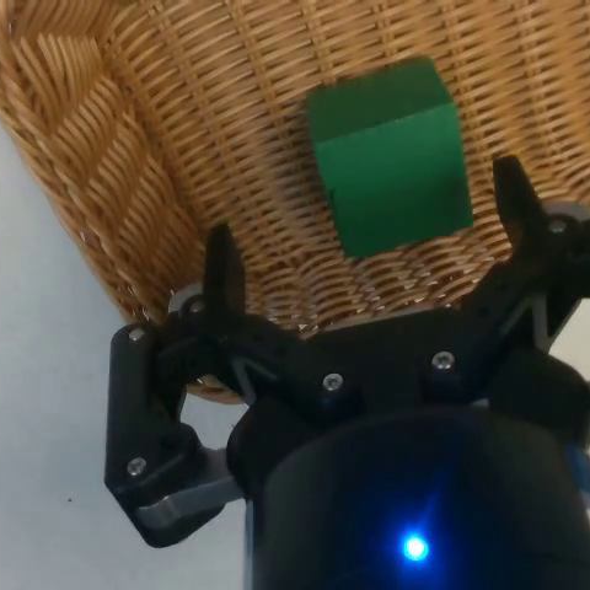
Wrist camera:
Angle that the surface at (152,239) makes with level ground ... 72 degrees
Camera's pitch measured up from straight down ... 33 degrees
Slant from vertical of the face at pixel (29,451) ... 90 degrees
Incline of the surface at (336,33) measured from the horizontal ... 3 degrees
